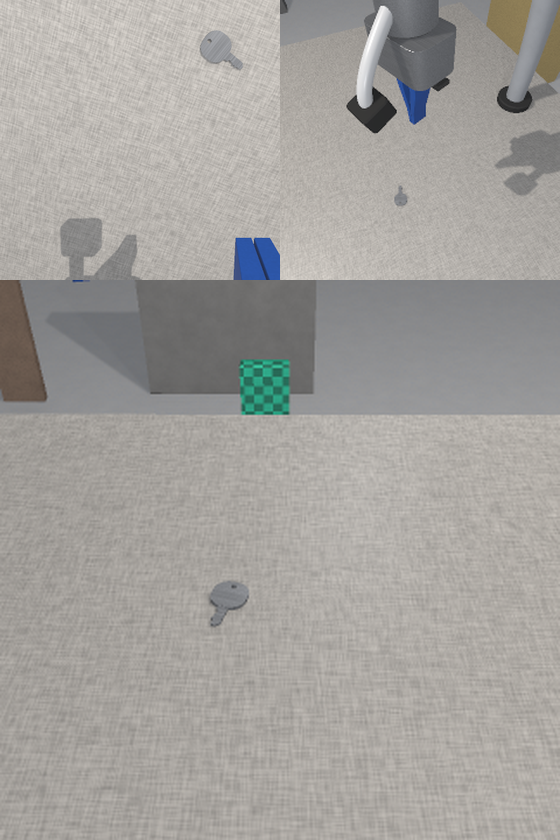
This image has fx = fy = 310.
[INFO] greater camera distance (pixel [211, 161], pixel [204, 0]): Pixel [211, 161]
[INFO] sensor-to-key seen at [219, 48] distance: 29 centimeters
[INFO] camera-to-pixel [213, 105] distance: 31 centimeters
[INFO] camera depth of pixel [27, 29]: 31 centimeters
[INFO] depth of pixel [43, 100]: 33 centimeters
